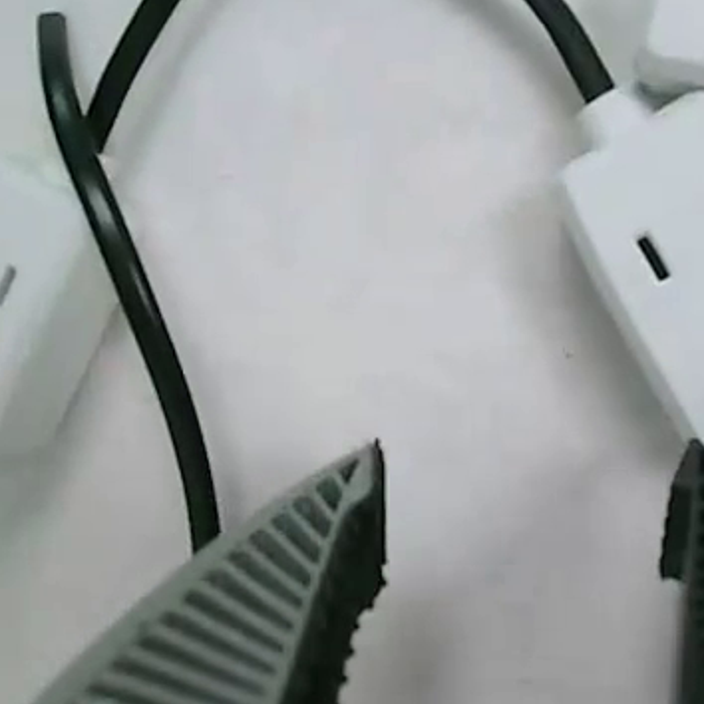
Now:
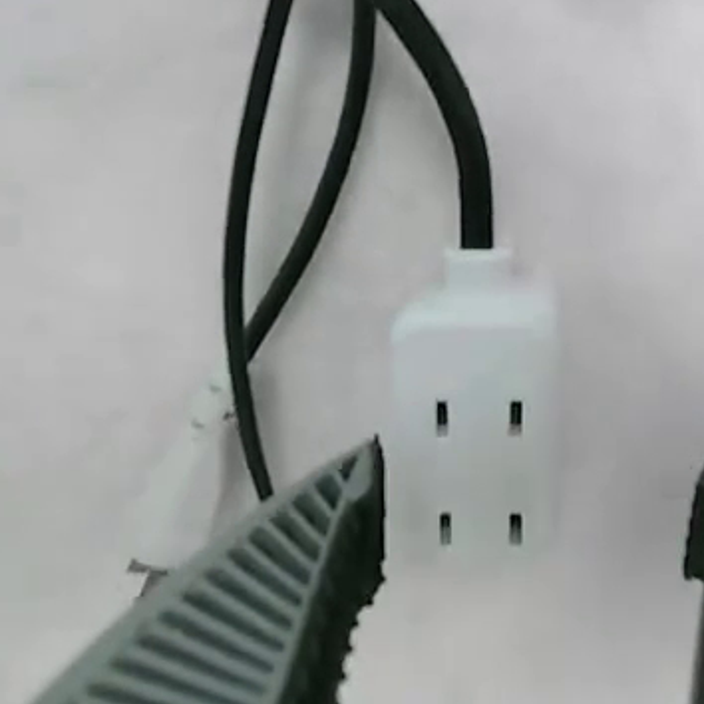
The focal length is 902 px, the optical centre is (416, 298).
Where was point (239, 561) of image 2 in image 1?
on the gripper
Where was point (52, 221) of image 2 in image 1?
out of view
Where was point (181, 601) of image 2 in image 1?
on the gripper
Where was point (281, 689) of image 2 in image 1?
on the gripper
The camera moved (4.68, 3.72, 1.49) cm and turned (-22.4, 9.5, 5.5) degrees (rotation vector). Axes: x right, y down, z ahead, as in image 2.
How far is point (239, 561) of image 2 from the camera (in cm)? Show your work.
Match in image 1: it moves with the camera, so can't triangulate
Estimated depth ≈ 10.8 cm
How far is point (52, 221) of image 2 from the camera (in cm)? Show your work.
Match in image 1: out of view, so can't triangulate
Estimated depth ≈ 15.2 cm
